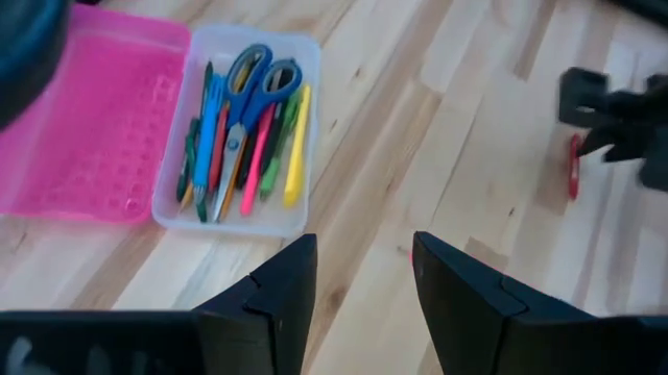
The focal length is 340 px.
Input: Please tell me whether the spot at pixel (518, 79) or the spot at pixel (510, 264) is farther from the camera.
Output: the spot at pixel (518, 79)
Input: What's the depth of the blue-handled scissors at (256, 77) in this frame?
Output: 13.6 inches
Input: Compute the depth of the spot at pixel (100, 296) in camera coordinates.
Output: 11.4 inches
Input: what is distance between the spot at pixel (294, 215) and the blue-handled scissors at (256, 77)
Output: 5.8 inches
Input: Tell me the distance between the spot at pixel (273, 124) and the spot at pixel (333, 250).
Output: 5.5 inches
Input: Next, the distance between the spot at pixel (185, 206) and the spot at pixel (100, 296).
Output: 4.0 inches
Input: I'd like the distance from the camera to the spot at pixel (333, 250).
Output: 12.9 inches
